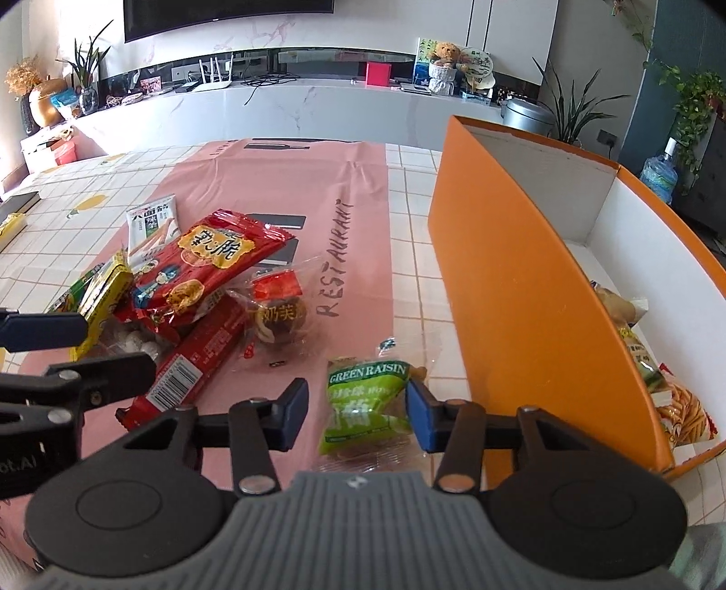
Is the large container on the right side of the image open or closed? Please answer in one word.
Open
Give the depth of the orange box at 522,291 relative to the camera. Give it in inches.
Around 6 in.
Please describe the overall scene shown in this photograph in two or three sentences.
A black gripper is positioned over a table with a tiled pattern and a pink runner, on which several packaged snacks are placed. A container with an orange exterior and a white interior stands on the right with more packages inside it. In the background there is a white counter holding plants, a router and various small items, with a dark screen above it.
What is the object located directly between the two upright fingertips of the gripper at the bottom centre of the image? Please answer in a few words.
A green snack packet
